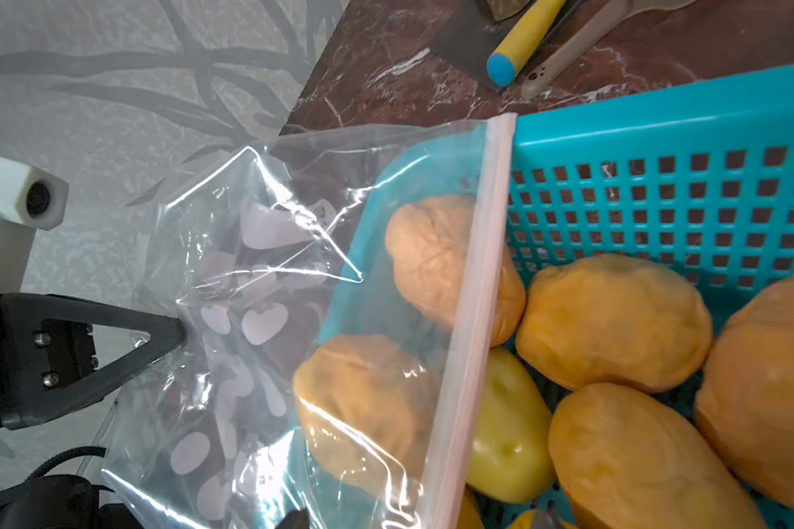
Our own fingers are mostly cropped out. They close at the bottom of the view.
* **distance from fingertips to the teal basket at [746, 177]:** 0.164 meters
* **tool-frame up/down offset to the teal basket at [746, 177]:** up: 0.069 meters
